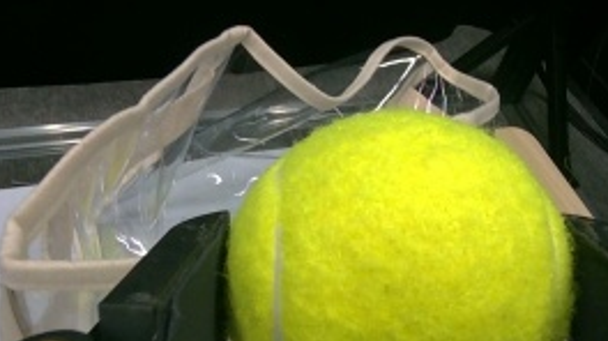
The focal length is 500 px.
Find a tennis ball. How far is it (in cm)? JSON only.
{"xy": [401, 266], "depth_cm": 7.1}
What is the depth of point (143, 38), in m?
1.172
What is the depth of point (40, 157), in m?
1.243
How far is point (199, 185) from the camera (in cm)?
41.7
